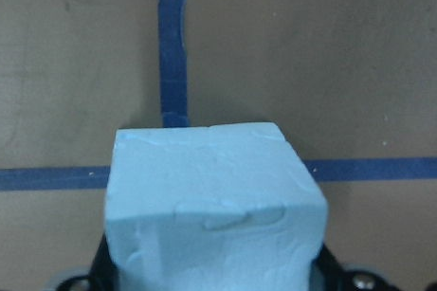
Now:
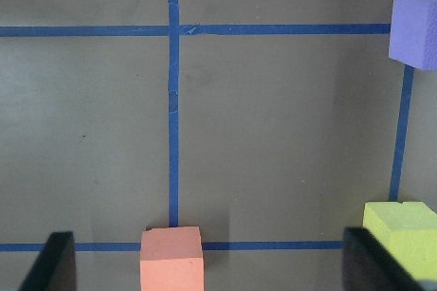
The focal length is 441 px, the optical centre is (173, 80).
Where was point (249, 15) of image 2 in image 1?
[363, 138]
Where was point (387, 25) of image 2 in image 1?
out of view
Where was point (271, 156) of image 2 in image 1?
out of view
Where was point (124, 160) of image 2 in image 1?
out of view
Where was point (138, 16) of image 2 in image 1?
[87, 145]
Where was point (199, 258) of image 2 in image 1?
out of view
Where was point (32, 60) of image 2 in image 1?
out of view
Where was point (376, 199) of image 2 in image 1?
out of view
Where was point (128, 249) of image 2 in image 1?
out of view
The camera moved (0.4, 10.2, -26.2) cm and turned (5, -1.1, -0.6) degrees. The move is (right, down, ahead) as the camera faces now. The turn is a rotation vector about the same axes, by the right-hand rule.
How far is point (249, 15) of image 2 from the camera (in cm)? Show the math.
Match in image 1: (363, 138)
Lens distortion: small
Without the rotation = (363, 138) rotated by (-5, 1.1, 0.6) degrees = (375, 180)
Shift in y = 180 − 15 = 165 px
Pixels from centre = 180 − 80 = 100 px
Depth = (focal length × move down − pixels from centre × move ahead) ÷ shift = (441 × 10.2 − 100 × (-26.2)) ÷ 165 = (4498.2 − (-2620)) ÷ 165 = 7118.2 ÷ 165 = 43.1 cm
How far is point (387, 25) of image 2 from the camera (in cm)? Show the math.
Match in image 1: out of view, so can't triangulate
Depth by eye ≈ 43.5 cm
